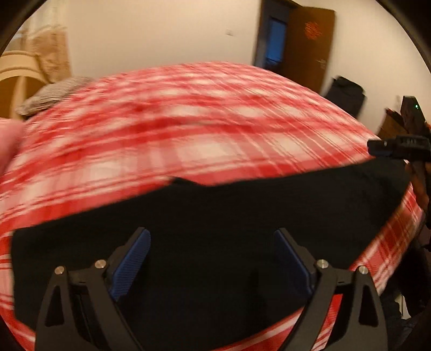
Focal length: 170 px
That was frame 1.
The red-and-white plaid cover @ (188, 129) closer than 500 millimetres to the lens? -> yep
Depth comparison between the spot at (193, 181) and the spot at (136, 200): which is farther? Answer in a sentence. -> Of the spot at (193, 181) and the spot at (136, 200), the camera is farther from the spot at (193, 181).
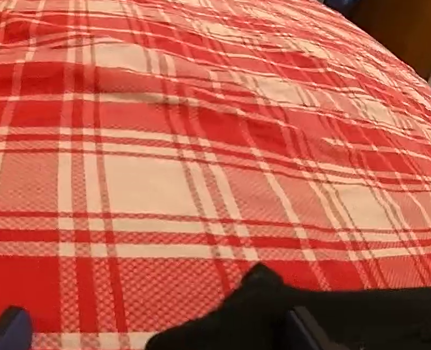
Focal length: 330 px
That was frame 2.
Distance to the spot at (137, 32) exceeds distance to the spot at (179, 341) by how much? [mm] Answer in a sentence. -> The depth of the spot at (137, 32) minus the depth of the spot at (179, 341) comes out to 235 millimetres.
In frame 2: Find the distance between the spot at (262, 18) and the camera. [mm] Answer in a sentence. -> The scene depth at the spot at (262, 18) is 577 millimetres.
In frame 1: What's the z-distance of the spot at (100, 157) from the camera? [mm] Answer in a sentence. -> Measured from the camera, the spot at (100, 157) is 222 millimetres away.
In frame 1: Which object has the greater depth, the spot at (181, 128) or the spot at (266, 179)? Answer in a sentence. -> Checking the spot at (181, 128) against the spot at (266, 179), the farther from the camera turns out to be the spot at (181, 128).
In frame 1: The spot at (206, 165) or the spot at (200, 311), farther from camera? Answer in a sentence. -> Out of the spot at (206, 165) and the spot at (200, 311), the one further from the camera is the spot at (206, 165).
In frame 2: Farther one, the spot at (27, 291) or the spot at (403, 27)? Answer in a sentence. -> Comparing how far the spot at (27, 291) and the spot at (403, 27) are from the camera, the farther is the spot at (403, 27).
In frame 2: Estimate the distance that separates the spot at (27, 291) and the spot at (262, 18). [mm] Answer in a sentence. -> Measured point to point, the spot at (27, 291) and the spot at (262, 18) are 609 millimetres apart.
